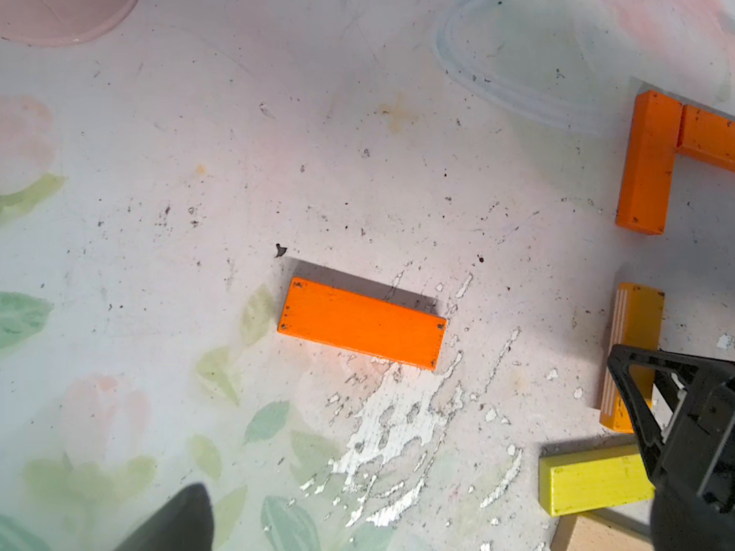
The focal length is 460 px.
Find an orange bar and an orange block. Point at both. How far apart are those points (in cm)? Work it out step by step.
Orange bar: pixel (722, 142), depth ≈ 33.2 cm
Orange block: pixel (332, 317), depth ≈ 24.8 cm
Difference in the image plane ≈ 28.1 cm
Depth difference = 33.2 - 24.8 = 8.4 cm
Total distance = √(difference in the image plane² + depth difference²) = √(28.1² + 8.4²) = 29.3 cm
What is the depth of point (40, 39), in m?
0.219
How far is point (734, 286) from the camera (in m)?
0.348
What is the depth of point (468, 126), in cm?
29.0
